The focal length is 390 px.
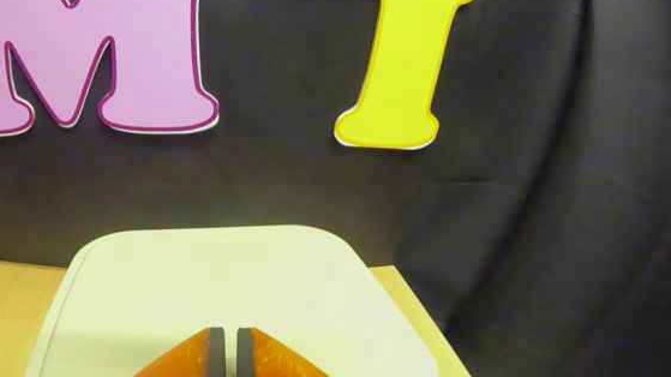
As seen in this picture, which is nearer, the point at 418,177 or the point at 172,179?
the point at 172,179

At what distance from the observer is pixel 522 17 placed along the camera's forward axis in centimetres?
47.4

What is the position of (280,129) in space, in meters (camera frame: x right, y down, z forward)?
(-0.068, -0.085, 0.478)

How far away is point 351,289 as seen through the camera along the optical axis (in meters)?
0.238

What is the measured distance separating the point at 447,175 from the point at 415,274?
25.7cm

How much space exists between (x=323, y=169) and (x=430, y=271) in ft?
1.226

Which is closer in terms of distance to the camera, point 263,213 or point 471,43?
point 471,43

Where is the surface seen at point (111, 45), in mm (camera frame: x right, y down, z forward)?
(-242, -185, 350)

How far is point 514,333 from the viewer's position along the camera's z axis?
2.268ft

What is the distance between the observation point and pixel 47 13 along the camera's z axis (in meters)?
0.301

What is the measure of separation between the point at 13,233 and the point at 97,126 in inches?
11.50

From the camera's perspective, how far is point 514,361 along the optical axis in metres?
0.682

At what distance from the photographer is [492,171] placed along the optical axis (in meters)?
0.622

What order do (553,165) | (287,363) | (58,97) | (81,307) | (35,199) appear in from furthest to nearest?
1. (553,165)
2. (35,199)
3. (58,97)
4. (81,307)
5. (287,363)

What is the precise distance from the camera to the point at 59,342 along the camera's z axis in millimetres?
142

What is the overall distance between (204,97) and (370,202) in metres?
0.303

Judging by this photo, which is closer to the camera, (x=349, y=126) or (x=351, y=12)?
(x=351, y=12)

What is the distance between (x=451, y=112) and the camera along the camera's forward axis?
0.531m

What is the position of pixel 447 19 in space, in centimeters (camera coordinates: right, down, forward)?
(15.8, -23.8, 44.4)

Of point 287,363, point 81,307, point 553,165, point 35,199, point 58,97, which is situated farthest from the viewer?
point 553,165

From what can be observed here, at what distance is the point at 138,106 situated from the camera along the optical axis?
1.324 feet

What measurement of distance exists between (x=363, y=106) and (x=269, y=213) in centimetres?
21.9

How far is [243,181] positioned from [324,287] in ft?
1.008
